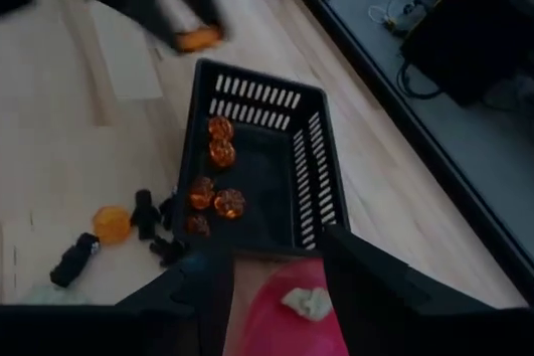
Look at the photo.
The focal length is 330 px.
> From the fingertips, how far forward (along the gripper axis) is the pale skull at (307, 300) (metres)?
Looks like 0.077 m.
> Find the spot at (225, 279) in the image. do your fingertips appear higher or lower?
The fingertips are higher in the image.
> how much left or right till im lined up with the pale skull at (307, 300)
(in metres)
I'd say 0.029 m right.
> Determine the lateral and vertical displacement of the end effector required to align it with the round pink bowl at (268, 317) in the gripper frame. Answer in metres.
The gripper should go 0.003 m right and 0.100 m down.
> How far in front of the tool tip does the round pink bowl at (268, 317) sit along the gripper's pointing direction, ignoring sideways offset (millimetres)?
Roughly 72 mm ahead of the tips.
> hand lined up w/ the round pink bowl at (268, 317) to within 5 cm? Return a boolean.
false
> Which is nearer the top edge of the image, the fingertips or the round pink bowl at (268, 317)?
The fingertips are closer to the top edge than the round pink bowl at (268, 317).
